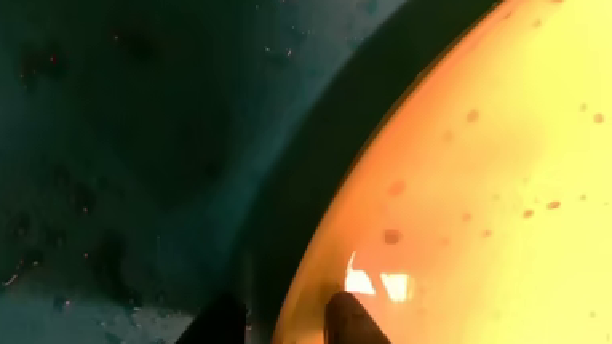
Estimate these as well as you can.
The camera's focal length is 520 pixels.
Gripper needs to face the yellow plate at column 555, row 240. What's the shift across and up/down (cm)? Roughly is fine.
right: 5 centimetres / up: 1 centimetre
In the direction the gripper is pointing, how far off is the yellow plate (cm)? Roughly is fine.
1 centimetre
